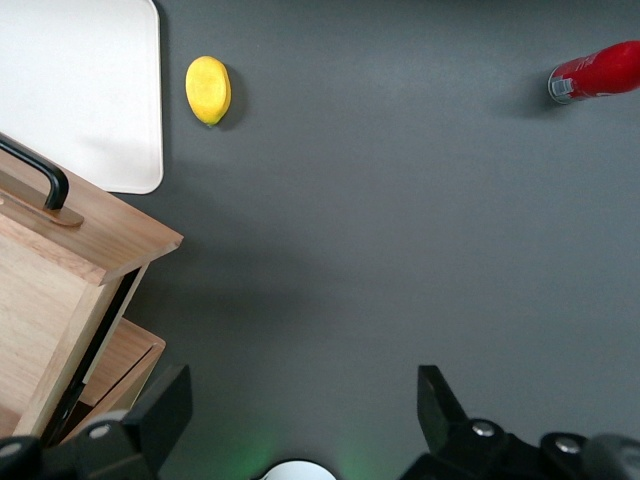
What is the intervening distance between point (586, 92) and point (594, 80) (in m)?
0.027

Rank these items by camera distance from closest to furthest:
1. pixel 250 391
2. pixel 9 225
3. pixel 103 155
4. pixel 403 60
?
1. pixel 9 225
2. pixel 403 60
3. pixel 103 155
4. pixel 250 391

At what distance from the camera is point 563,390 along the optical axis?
0.628 metres

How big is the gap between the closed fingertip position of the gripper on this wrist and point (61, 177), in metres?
0.268

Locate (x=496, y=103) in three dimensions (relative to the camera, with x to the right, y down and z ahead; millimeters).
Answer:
(236, -188, 526)

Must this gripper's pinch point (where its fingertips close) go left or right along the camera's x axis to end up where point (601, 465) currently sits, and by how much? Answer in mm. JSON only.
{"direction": "right", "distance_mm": 69}

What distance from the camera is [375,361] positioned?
62.5cm

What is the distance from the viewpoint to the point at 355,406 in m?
0.646

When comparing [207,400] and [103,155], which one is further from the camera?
[207,400]

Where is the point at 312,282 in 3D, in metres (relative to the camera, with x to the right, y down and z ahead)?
(-0.019, 0.065, 0.597)

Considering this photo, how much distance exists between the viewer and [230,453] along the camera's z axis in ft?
2.221

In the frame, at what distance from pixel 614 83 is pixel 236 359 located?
2.051 ft

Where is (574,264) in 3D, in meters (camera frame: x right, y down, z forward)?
(0.377, 0.037, 0.577)

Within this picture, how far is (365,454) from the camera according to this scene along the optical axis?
66.9 cm

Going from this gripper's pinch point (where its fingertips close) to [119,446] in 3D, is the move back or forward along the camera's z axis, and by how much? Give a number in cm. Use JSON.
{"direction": "back", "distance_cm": 6.2}

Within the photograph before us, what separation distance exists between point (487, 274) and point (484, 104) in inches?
9.76

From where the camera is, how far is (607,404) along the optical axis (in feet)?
2.076

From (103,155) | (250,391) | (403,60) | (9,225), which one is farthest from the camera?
(250,391)

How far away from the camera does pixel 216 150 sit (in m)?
0.553

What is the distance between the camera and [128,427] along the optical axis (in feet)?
0.348

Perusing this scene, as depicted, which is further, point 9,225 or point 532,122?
point 532,122

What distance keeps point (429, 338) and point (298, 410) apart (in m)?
0.253

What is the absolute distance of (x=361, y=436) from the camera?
66.0 cm

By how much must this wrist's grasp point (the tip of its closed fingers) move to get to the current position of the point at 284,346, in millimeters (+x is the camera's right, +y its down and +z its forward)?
(-55, 119, 469)

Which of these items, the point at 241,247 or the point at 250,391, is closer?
the point at 241,247

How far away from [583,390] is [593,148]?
39.1 centimetres

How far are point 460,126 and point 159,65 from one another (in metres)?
0.425
